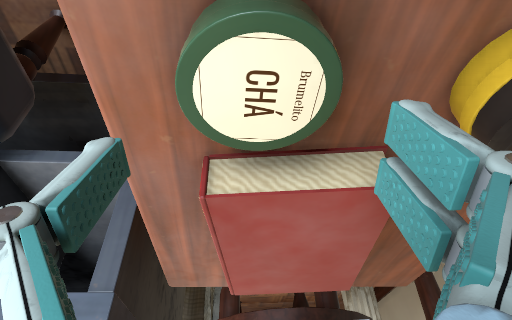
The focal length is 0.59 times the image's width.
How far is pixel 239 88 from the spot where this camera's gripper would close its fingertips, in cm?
4.0

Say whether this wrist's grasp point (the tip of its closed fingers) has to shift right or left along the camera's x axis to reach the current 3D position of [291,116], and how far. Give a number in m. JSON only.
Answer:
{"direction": "right", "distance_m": 0.020}

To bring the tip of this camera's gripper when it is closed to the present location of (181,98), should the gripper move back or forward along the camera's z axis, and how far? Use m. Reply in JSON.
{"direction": "forward", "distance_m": 0.024}

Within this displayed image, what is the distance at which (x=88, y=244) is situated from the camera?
669mm

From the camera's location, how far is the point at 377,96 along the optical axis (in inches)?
7.62

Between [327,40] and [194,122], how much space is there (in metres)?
0.079

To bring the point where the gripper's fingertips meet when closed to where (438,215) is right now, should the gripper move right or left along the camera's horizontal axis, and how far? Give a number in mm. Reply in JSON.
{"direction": "right", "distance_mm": 62}

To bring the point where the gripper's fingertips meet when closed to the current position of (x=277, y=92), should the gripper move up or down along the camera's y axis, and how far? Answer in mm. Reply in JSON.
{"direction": "up", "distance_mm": 33}

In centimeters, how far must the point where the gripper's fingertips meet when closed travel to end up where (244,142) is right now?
5.1

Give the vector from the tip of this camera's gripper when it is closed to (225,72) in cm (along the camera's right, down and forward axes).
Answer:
(-1.4, -4.0, 1.3)

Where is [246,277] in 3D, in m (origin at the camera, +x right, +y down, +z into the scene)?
(-0.010, 0.120, 0.315)

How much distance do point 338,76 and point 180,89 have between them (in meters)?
0.077

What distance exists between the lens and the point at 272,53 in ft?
0.450

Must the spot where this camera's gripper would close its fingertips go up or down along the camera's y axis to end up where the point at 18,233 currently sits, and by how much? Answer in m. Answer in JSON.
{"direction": "down", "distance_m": 0.020}

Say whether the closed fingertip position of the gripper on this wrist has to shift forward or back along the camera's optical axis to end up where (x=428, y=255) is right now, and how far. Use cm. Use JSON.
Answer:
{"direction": "back", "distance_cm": 2.9}

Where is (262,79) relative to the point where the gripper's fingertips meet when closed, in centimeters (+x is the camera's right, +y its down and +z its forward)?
(0.4, -3.8, 1.7)

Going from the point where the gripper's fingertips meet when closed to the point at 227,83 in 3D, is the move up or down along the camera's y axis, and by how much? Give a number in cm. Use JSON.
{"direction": "up", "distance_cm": 3.6}

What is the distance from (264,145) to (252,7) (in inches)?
3.08

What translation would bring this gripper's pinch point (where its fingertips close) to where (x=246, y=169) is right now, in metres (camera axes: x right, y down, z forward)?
(-0.006, 0.008, 0.093)

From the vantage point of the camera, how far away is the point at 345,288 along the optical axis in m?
0.349
